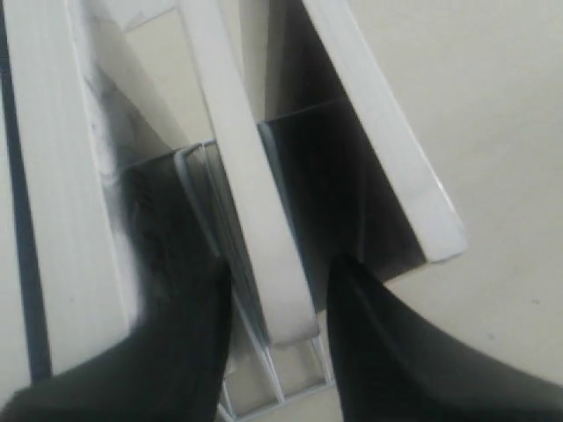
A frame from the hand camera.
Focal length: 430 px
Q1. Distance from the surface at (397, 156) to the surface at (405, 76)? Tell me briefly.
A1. Looks like 265 mm.

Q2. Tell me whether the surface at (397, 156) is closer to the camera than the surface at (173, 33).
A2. yes

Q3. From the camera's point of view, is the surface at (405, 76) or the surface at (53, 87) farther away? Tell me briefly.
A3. The surface at (405, 76) is the farther one.

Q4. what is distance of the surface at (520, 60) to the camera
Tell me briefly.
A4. Approximately 343 mm.

